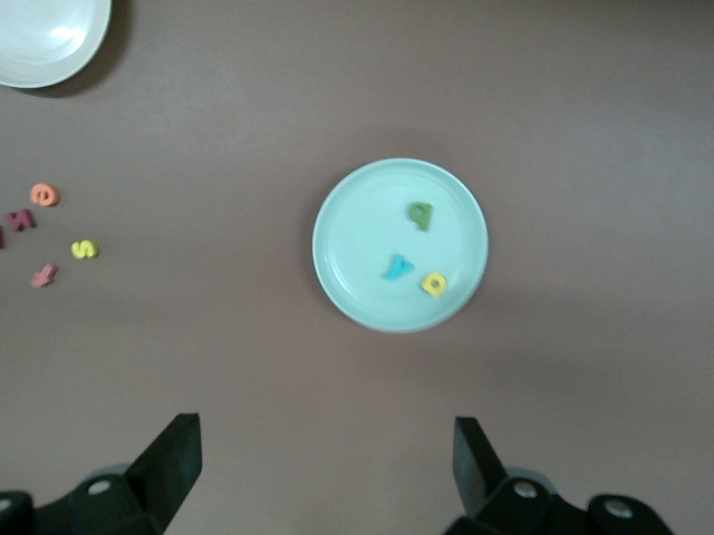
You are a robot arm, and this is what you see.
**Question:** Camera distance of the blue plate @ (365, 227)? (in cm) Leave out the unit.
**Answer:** 50.6

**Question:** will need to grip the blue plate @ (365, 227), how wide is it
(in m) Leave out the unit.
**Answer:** 0.199

